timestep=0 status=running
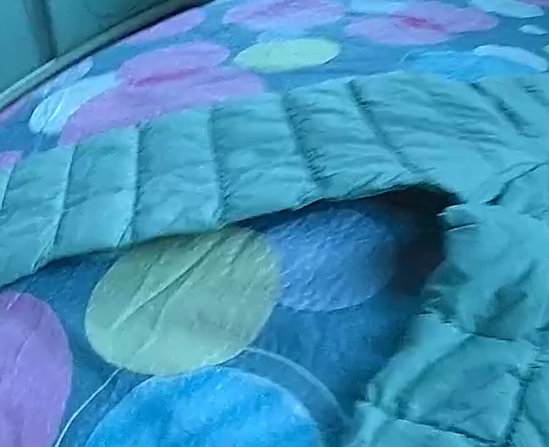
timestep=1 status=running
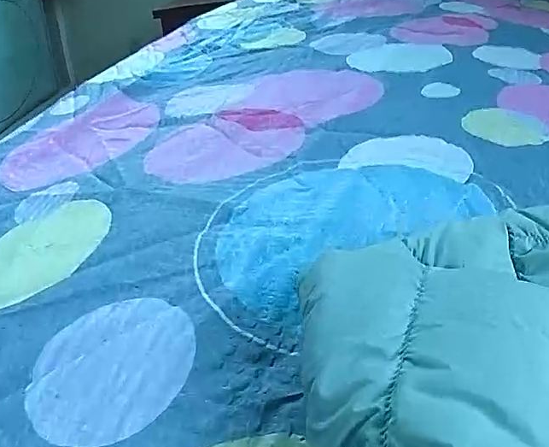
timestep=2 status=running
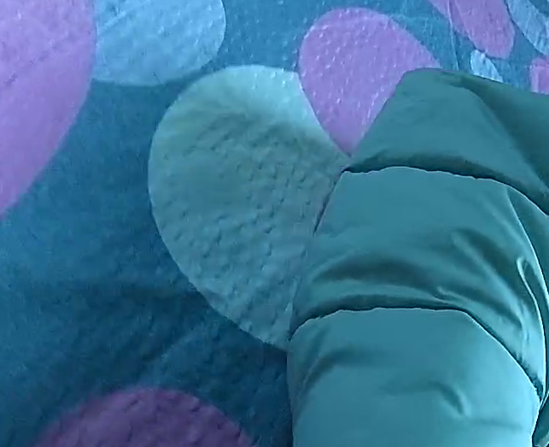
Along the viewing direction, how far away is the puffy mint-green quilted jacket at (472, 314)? 9.9 centimeters.
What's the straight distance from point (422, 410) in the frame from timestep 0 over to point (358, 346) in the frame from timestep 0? 5.2 centimeters.
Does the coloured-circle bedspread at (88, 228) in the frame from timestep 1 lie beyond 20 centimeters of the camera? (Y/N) Y.
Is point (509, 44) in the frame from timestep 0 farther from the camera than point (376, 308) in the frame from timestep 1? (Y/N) Y.
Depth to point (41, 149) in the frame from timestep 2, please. 14.4 centimeters.
